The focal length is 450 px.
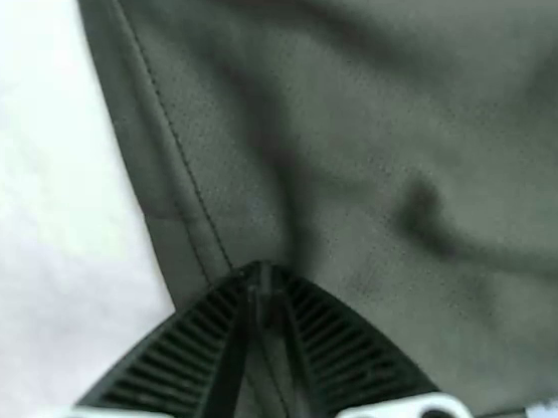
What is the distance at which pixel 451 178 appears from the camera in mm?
122

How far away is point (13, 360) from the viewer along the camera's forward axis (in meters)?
0.148

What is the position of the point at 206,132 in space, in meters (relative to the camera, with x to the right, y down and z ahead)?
(-0.019, -0.021, 0.123)

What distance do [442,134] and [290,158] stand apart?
0.137ft

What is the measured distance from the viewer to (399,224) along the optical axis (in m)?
0.126

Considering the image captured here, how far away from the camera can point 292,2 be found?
0.377 feet

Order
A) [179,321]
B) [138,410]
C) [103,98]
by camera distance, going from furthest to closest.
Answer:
[103,98] → [179,321] → [138,410]

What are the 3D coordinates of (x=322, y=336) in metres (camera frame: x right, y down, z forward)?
(0.009, 0.027, 0.097)

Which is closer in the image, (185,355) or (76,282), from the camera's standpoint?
(185,355)

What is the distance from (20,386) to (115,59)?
4.26 inches

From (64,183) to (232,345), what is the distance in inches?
2.79

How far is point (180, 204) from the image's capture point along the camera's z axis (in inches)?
4.94

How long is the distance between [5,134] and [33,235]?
0.098 ft

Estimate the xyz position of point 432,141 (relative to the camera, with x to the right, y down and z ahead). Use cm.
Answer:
(4.1, -1.8, 12.1)

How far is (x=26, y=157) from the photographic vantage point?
0.434ft

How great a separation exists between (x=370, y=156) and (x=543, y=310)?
0.066m

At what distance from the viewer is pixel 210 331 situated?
0.327ft

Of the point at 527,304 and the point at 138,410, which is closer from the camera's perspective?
the point at 138,410

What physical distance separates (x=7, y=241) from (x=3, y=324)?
27 millimetres

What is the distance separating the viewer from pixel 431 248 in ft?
0.414

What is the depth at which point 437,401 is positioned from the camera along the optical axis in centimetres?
7.6

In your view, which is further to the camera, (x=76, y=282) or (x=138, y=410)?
(x=76, y=282)

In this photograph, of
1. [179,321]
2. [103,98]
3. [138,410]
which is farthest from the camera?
[103,98]
